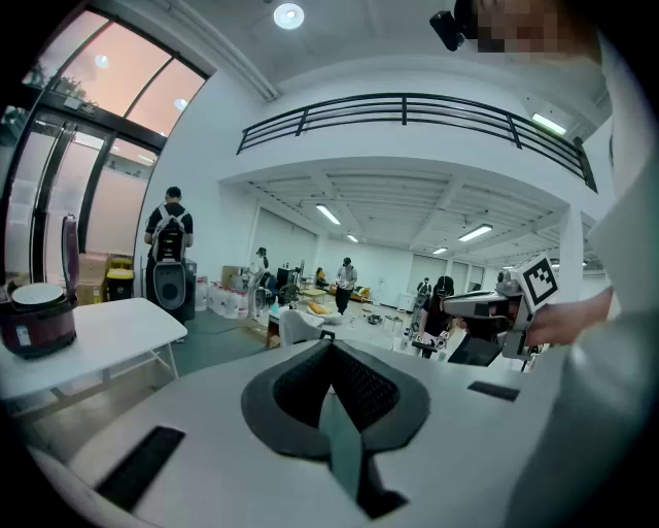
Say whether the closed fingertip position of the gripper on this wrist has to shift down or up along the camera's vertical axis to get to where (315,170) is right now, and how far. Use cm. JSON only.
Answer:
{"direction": "up", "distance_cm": 144.9}

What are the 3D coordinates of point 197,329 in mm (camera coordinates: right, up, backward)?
(-1834, -886, -1647)

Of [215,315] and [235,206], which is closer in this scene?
[215,315]

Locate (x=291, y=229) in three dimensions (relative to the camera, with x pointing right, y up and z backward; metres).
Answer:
(-1.333, 1.185, -5.079)

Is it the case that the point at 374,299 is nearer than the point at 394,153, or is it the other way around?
the point at 394,153

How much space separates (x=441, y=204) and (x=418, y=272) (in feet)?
11.735

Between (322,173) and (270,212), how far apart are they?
2.425 m

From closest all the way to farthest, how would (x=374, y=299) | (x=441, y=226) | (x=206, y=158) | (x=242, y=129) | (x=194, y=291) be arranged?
1. (x=194, y=291)
2. (x=206, y=158)
3. (x=242, y=129)
4. (x=441, y=226)
5. (x=374, y=299)

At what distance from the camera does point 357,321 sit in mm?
4244

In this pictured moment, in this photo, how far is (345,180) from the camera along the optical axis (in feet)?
8.004

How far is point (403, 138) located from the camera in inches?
51.03

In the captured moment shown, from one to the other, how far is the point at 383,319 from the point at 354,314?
0.945 metres

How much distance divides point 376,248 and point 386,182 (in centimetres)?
345.8

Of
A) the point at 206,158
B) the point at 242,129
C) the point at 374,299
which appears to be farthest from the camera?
the point at 374,299

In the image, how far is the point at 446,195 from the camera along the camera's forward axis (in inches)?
73.28

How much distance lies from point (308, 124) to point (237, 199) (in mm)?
2145

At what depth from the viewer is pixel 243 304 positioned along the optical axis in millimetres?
2659

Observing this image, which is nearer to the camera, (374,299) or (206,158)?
(206,158)

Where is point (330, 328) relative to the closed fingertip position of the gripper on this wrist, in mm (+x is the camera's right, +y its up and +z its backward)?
(-43, -1404, -3295)

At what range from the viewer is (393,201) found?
2803 millimetres

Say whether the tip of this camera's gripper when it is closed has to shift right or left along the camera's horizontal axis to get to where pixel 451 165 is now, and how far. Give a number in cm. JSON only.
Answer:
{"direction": "right", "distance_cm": 117.0}

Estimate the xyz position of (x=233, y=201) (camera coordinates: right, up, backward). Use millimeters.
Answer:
(-2119, 1361, -2903)

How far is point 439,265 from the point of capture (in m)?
4.974

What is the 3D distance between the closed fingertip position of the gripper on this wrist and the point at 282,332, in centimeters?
101.8

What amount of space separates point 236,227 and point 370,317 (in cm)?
432.8

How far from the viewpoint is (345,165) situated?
65.38 inches

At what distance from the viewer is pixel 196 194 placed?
213.8 cm
